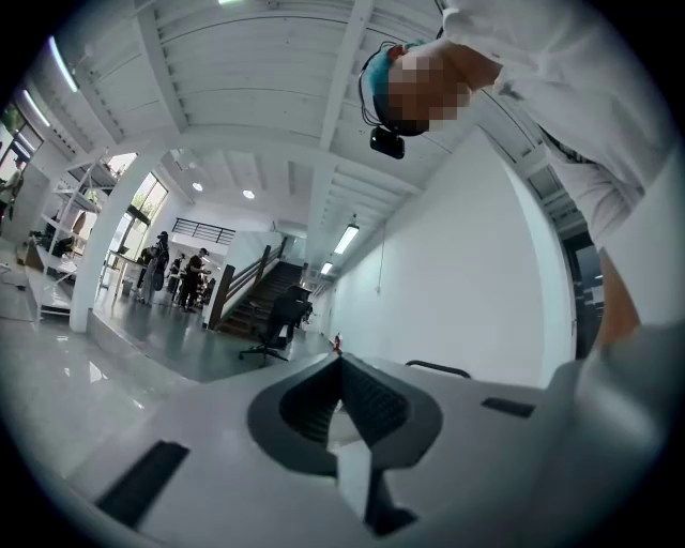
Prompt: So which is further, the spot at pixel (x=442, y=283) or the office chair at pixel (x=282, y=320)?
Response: The office chair at pixel (x=282, y=320)

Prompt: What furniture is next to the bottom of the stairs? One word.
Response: Chair

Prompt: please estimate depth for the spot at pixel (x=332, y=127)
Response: Approximately 4.0 ft

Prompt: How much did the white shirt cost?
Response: I can't tell the shirt's price from the photo.

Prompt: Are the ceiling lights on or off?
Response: Switched on

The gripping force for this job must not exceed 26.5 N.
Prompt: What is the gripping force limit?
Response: The gripping force limit is 26.5 N.

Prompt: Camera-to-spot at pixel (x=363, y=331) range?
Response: Approximately 8.4 ft

